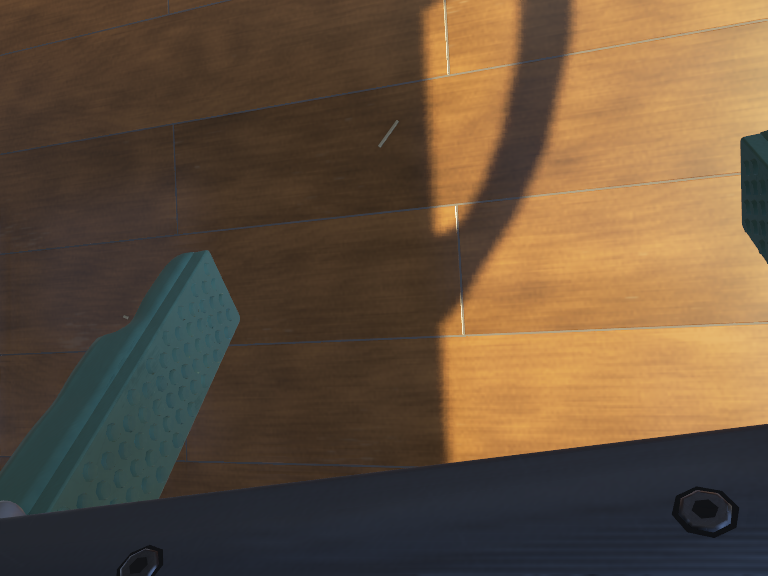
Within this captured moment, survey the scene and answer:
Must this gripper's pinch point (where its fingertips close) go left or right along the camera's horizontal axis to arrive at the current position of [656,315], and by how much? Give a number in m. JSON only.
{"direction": "right", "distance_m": 0.372}

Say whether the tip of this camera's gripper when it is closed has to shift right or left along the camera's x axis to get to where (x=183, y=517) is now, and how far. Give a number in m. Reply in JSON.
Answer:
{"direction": "left", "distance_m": 0.037}

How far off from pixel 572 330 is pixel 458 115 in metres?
0.379

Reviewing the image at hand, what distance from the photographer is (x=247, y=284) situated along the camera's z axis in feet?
4.094

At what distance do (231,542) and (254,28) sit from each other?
1301 mm

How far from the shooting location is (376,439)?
115.6cm

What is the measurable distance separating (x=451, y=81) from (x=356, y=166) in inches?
8.09

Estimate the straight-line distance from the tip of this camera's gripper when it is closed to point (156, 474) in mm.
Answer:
76

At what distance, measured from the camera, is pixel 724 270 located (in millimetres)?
979

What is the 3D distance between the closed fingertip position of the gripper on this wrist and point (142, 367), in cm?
6.9

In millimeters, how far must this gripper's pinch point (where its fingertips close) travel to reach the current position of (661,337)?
938

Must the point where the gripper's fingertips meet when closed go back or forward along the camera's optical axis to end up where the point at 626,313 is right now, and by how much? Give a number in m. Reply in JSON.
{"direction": "forward", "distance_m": 0.872}

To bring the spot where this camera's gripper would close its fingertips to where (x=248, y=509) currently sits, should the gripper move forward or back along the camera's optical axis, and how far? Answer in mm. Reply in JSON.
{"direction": "back", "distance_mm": 82}

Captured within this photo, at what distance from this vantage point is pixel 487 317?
3.593ft

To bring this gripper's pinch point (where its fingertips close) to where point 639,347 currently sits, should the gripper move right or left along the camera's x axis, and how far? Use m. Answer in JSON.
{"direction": "right", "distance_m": 0.351}

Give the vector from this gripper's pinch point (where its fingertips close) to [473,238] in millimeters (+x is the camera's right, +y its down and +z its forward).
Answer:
(123, -67, 954)

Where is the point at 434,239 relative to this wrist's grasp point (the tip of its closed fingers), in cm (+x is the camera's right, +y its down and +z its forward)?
(6.4, -6.7, 97.7)

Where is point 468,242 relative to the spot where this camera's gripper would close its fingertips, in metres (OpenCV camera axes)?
(0.116, -0.061, 0.957)

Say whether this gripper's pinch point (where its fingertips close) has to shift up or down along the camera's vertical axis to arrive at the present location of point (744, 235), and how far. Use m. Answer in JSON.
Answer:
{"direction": "up", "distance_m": 0.061}

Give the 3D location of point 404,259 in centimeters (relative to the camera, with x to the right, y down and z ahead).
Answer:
(3.3, -4.6, 114.5)
